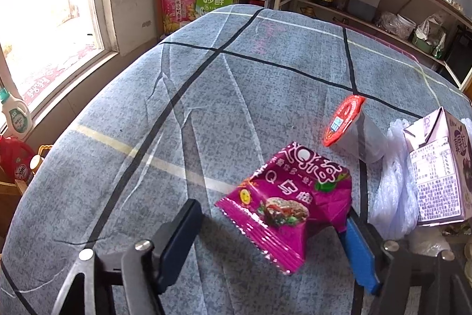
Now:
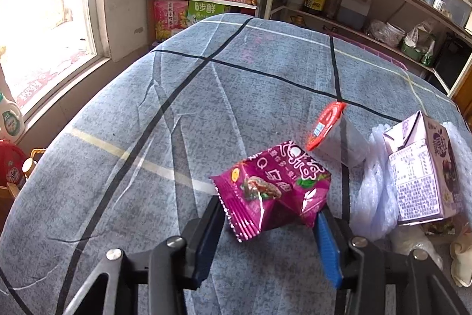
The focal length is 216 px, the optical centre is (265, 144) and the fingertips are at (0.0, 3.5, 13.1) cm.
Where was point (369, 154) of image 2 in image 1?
[388, 150]
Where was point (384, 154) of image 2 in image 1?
[403, 151]
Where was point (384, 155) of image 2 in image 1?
[403, 152]
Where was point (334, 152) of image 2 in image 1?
[351, 147]
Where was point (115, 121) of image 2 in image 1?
[122, 117]
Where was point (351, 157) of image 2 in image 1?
[370, 153]
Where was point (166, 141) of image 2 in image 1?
[176, 136]
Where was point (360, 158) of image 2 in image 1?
[378, 154]
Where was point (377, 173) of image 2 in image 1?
[397, 171]
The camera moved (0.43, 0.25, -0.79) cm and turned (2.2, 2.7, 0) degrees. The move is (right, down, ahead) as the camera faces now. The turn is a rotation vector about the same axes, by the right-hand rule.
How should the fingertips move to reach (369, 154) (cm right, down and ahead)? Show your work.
Same point in image 1: (388, 150)
Lens distortion: too large to triangulate
Estimated depth ≈ 15.9 cm
Right of the camera ≈ 8.3 cm
Down from the camera ≈ 0.8 cm
Offset = (right, down, depth) - fingertips = (8.3, 0.8, 15.9) - (0.0, 3.5, 13.1) = (8.3, -2.7, 2.8) cm
Is that point where the fingertips would close? no
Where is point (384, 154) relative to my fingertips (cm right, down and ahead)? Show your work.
Same point in image 1: (403, 151)
Lens distortion: too large to triangulate
Estimated depth ≈ 15.2 cm
Right of the camera ≈ 9.4 cm
Down from the camera ≈ 0.8 cm
Offset = (right, down, depth) - fingertips = (9.4, 0.8, 15.2) - (0.0, 3.5, 13.1) = (9.4, -2.7, 2.1) cm
Is that point where the fingertips would close? no
